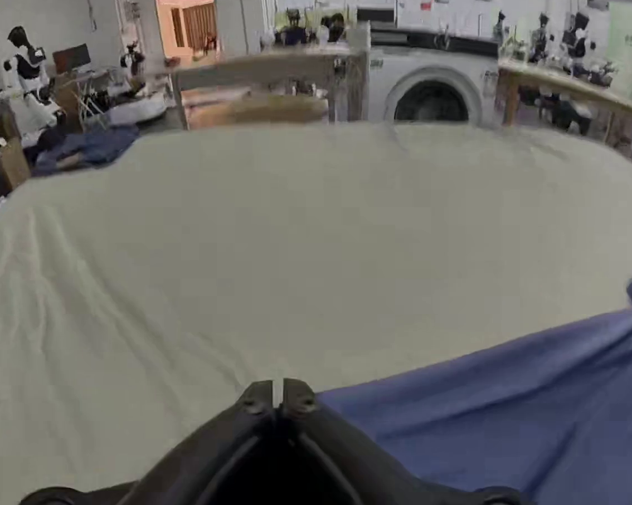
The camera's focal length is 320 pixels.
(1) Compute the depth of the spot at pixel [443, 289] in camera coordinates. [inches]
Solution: roughly 13.3 in
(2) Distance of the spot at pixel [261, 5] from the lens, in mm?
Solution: roughly 4519 mm
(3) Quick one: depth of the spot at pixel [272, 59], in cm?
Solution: roughly 108.5 cm
